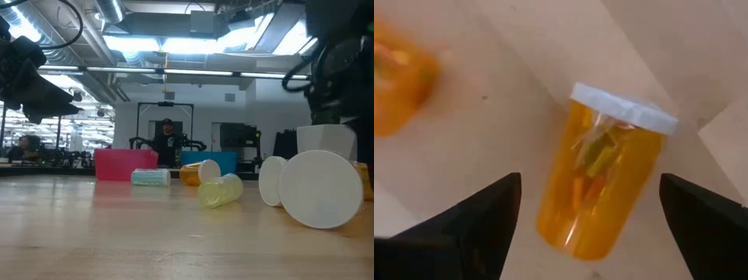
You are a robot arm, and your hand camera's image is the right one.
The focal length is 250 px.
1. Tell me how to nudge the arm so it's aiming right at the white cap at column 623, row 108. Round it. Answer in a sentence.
Move the gripper 1cm to the right and 3cm up.
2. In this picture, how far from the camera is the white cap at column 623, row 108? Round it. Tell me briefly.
Roughly 9cm from the viewpoint.
